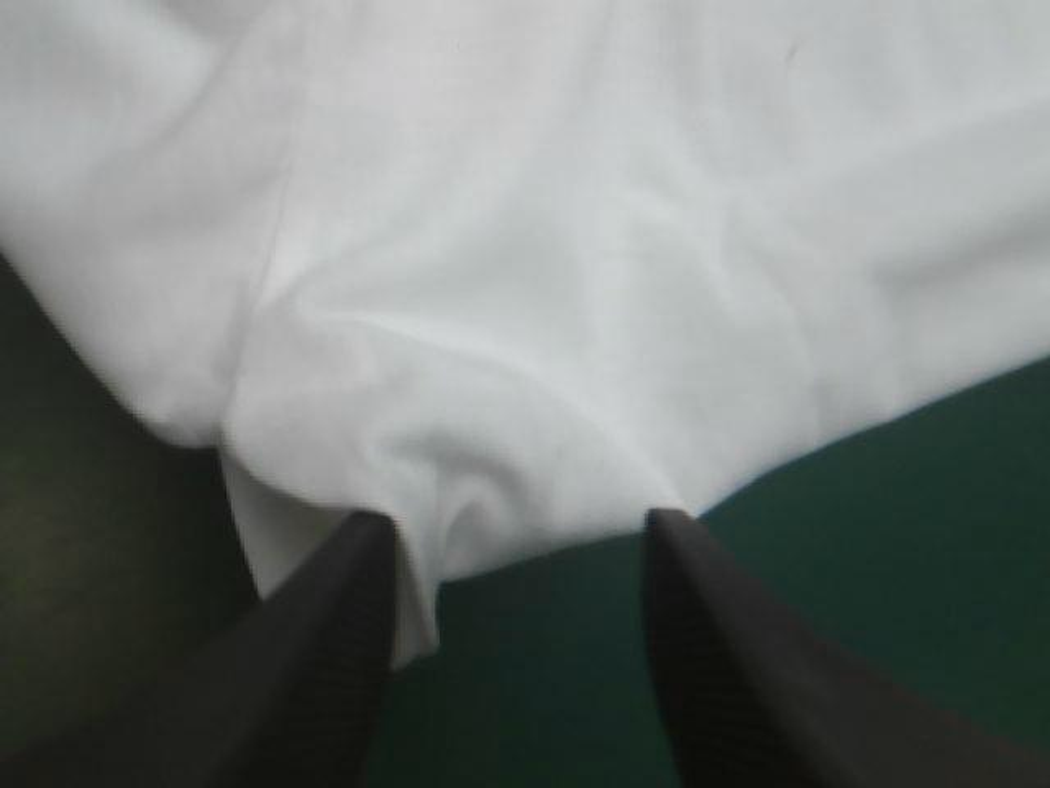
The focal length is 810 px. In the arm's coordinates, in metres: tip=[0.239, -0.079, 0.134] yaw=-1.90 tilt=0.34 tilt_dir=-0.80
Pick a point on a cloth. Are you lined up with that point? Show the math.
Cloth: pixel (504, 274)
Spot straight below the gripper: (504, 520)
Offset right in the picture ≈ 0.005 m
Offset up in the picture ≈ 0.045 m
Picture right, in the arm's axes = (cos(yaw), sin(yaw)) = (cos(-1.90), sin(-1.90)) = (-0.323, -0.946)
Picture up, in the arm's axes = (-sin(yaw), cos(yaw)) = (0.946, -0.323)
Move = offset right × picture right + offset up × picture up = 0.005 × (-0.323, -0.946) + 0.045 × (0.946, -0.323) = (0.041, -0.019) m
Target = tip + move = (0.239, -0.079) + (0.041, -0.019) = (0.280, -0.098) m
Length of the move = √(0.041² + (-0.019)²) = 0.045 m
Lined up (within 0.02 m)? 0.045 ≥ 0.02, so no
